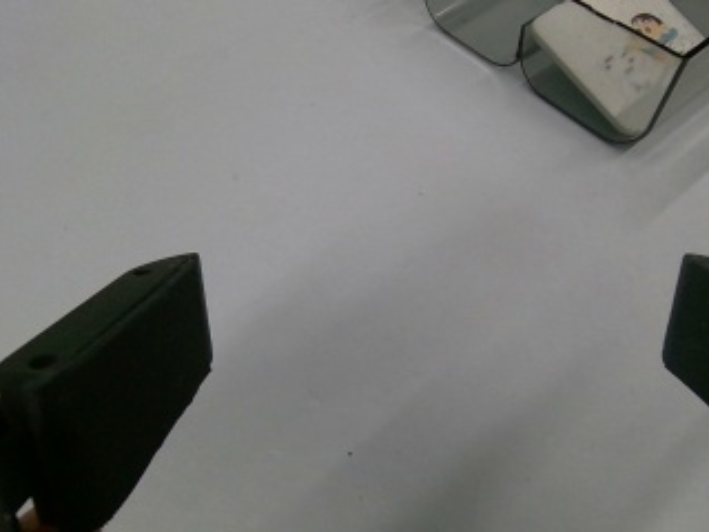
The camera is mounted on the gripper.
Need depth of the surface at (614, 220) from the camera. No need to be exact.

Somewhere near 6 inches.

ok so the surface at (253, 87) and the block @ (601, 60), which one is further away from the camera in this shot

the surface at (253, 87)

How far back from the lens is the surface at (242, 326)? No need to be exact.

It's roughly 6 inches from the lens.

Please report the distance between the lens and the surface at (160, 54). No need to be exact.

The depth is 10 inches.

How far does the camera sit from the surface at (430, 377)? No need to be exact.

Somewhere near 6 inches.

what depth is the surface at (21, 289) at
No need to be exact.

7 inches or so.

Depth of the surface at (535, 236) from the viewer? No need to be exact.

Close to 6 inches.

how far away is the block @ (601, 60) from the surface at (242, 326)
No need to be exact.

Straight line: 6 inches.

